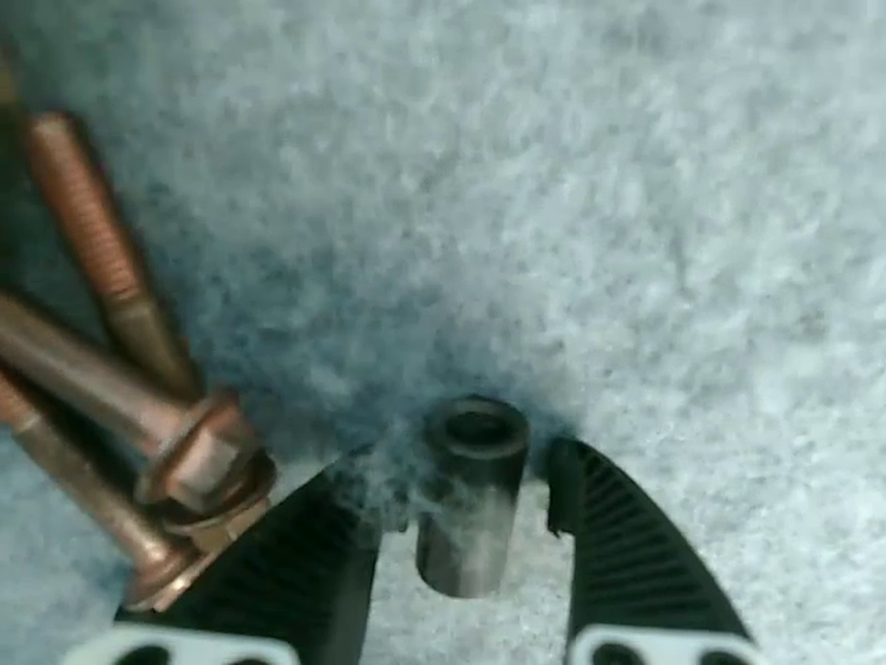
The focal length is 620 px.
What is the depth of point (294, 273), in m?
0.102
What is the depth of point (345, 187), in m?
0.096
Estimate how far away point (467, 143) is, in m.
0.093
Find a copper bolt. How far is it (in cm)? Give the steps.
Position in the image: (72, 186)
Opposite edges: (39, 116), (175, 394)
Size in the image = sqrt((175 - 39)^2 + (394 - 116)^2) = 309 px
Physical size: about 4.4 cm
Distance from the camera = focal length * physical size / size in the image = 620 * 4.4 / 309 = 8.8 cm
